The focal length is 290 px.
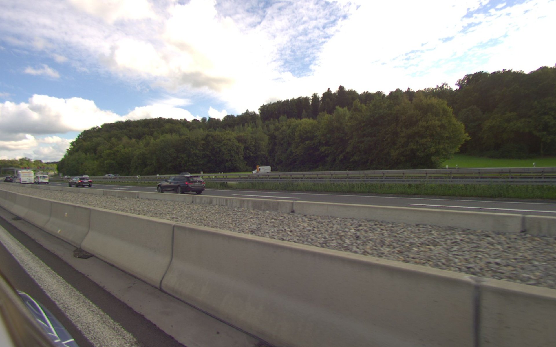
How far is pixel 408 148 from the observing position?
36.9 m

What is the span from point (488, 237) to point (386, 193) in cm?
1597

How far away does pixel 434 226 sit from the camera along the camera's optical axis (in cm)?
393

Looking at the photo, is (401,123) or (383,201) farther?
(401,123)

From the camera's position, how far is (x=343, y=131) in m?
53.2

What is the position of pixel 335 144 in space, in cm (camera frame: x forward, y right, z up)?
(5975, 1283, 562)

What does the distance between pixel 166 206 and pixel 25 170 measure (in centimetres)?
5370

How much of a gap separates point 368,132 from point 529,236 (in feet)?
138

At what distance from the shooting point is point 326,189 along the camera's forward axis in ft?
71.2

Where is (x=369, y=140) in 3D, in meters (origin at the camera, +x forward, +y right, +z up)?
(42.21, 14.03, 4.57)

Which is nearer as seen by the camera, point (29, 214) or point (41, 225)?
point (41, 225)

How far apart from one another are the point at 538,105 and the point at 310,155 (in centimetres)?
6971

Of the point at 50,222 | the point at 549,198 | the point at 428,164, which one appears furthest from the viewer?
the point at 428,164

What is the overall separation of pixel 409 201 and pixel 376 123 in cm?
3164

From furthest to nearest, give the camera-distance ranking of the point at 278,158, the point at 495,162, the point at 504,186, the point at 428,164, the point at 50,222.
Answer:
the point at 495,162
the point at 278,158
the point at 428,164
the point at 504,186
the point at 50,222

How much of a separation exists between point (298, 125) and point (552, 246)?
200ft

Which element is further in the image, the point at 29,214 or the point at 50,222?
the point at 29,214

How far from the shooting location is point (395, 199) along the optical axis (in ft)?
52.5

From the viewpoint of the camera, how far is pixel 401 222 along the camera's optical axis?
4.35m

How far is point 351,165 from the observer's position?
51.4 metres

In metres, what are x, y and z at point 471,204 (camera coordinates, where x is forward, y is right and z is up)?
(12.48, 8.55, -1.35)

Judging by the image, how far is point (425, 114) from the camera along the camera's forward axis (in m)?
38.6

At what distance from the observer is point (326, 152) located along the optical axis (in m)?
52.6
